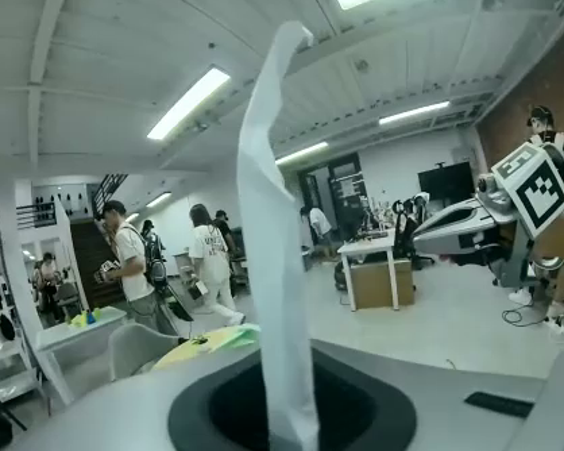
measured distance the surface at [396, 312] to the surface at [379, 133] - 407 cm
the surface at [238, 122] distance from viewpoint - 301 cm
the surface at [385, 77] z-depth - 242 cm
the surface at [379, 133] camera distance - 436 cm
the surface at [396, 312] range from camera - 196 cm
